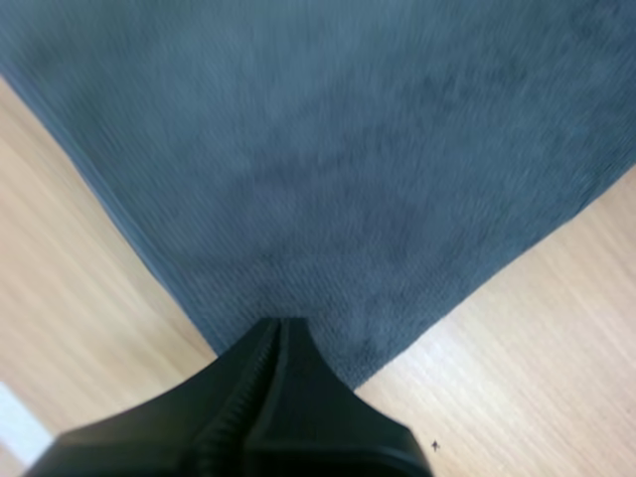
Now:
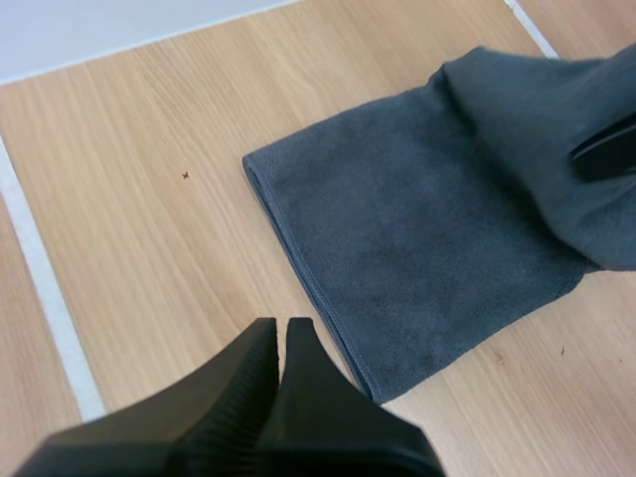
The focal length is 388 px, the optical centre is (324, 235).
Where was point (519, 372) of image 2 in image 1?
[619, 201]
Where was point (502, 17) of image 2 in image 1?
out of view
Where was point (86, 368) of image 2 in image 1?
out of view
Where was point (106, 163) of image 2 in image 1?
out of view
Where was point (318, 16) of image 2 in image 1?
out of view
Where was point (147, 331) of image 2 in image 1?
[47, 264]
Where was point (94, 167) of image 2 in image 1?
out of view
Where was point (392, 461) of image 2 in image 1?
on the gripper
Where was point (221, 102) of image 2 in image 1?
out of view
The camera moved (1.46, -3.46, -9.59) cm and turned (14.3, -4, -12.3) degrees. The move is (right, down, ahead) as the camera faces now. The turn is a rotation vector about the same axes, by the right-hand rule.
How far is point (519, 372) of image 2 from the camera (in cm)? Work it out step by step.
Same point in image 1: (619, 201)
Lens distortion: small
Without the rotation = (619, 201) rotated by (-14.3, 4, 12.3) degrees = (664, 372)
Shift in x = 664 - 519 = 145 px
Pixels from centre = 664 - 324 = 340 px
Depth = (focal length * move right - pixels from centre * move ahead) / shift = (388 * 1.46 - 340 * (-9.59)) / 145 = (566.48 - (-3260.6)) / 145 = 3827.08 / 145 = 26.4 cm
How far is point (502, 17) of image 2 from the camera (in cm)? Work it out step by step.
Same point in image 1: out of view, so can't triangulate
Estimated depth ≈ 35.6 cm
